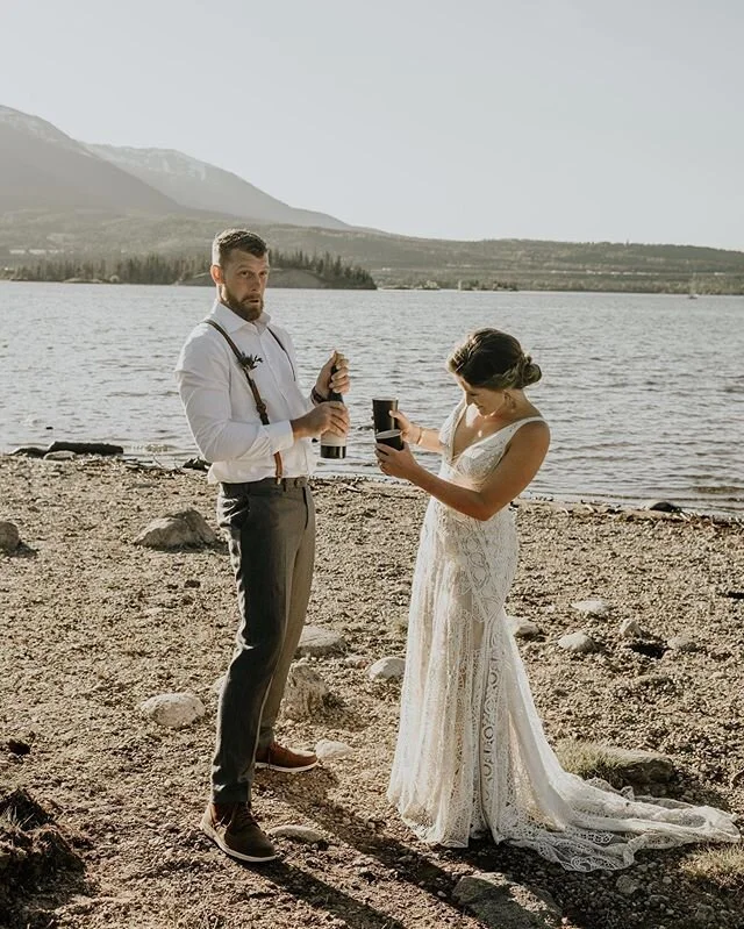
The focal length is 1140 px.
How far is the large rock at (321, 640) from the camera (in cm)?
796.5
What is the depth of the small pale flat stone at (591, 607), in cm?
928.1
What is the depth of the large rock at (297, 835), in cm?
516.8
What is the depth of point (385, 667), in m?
7.500
